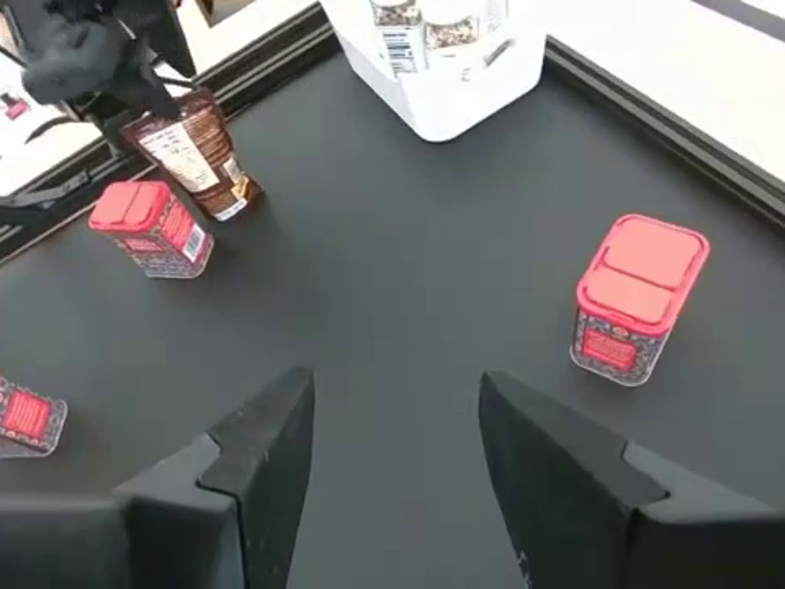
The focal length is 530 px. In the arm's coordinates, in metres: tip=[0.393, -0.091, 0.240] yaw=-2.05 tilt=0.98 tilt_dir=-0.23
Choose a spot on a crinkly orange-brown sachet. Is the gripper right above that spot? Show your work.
Crinkly orange-brown sachet: at (193, 151)
Where the gripper would land: (514, 547)
Offset right in the picture ~ -0.203 m
Offset up in the picture ~ 0.296 m
Picture right, in the arm's axes = (cos(yaw), sin(yaw)) = (cos(-2.05), sin(-2.05)) = (-0.461, -0.887)
Picture up, in the arm's axes = (-sin(yaw), cos(yaw)) = (0.887, -0.461)
Move = offset right * picture right + offset up * picture up = -0.203 * (-0.461, -0.887) + 0.296 * (0.887, -0.461) = (0.356, 0.044) m
Target = tip + move = (0.393, -0.091) + (0.356, 0.044) = (0.749, -0.047) m
Distance to move = sqrt(0.356**2 + 0.044**2) = 0.359 m
Lined up (within 0.02 m)? 0.359 >= 0.02, so no
